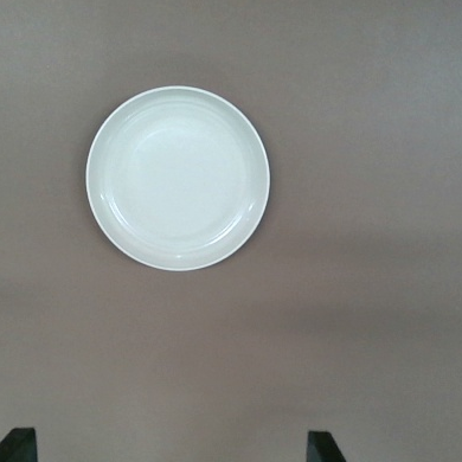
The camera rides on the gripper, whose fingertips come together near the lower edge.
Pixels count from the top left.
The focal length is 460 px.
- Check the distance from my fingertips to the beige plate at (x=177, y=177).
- Approx. 0.389 m
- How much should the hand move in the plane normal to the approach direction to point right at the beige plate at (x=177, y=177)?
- Left 0.019 m / up 0.127 m
